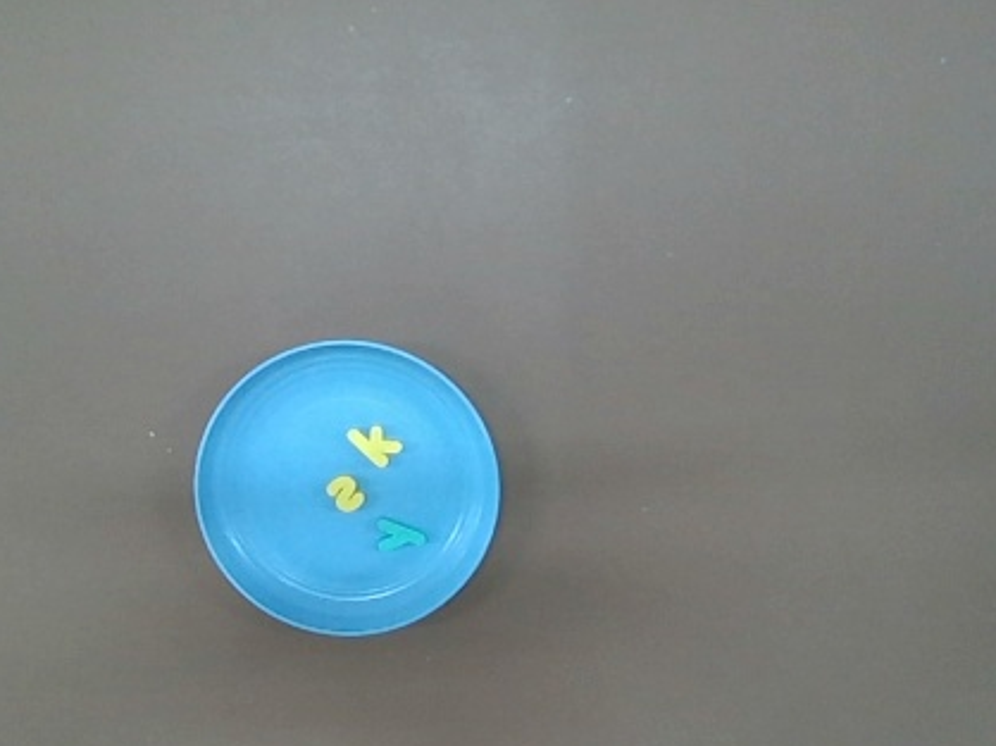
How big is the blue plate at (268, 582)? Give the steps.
Actual size: about 20.0 cm
Opposite edges: (194, 488), (501, 488)
Size in pixels = 501 - 194 = 307 px
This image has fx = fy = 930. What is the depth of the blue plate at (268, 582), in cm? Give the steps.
Depth = focal length * actual size / size in pixels = 930 * 20.0 / 307 = 60.6 cm
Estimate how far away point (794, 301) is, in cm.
60.3
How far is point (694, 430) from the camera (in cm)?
61.8
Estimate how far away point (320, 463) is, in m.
0.615
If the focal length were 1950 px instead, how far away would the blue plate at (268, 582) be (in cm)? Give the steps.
Depth = focal length * actual size / size in pixels = 1950 * 20.0 / 307 = 127.0 cm
